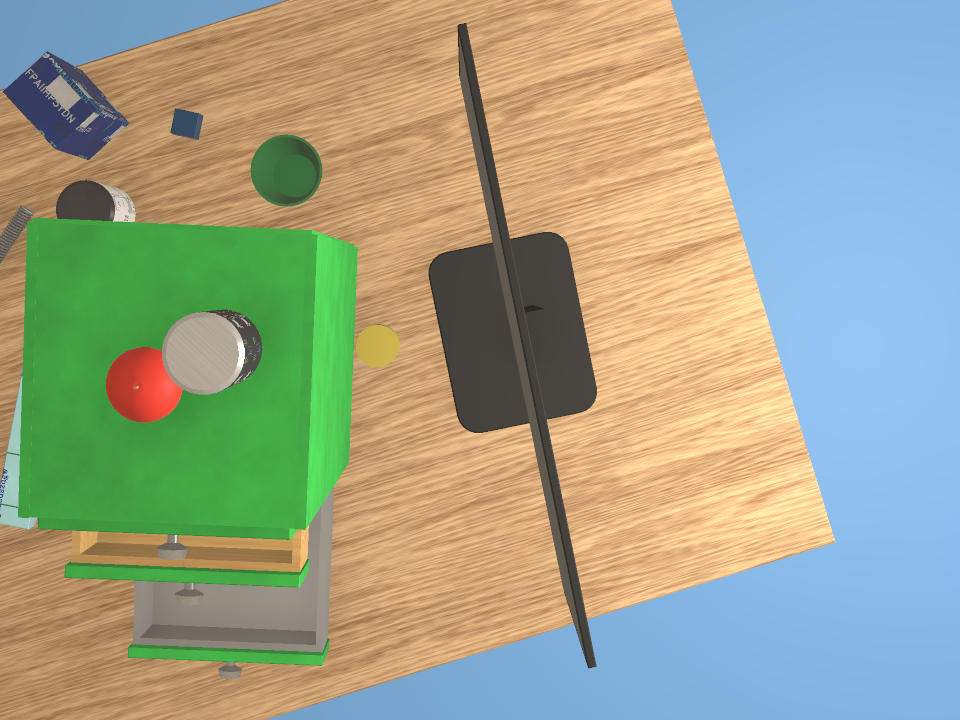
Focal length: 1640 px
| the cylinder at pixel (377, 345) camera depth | 193 centimeters. |
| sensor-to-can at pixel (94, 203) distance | 183 centimeters. |
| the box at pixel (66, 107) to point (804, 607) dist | 159 centimeters. |
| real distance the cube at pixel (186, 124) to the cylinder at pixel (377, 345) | 34 centimeters. |
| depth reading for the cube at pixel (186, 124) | 192 centimeters. |
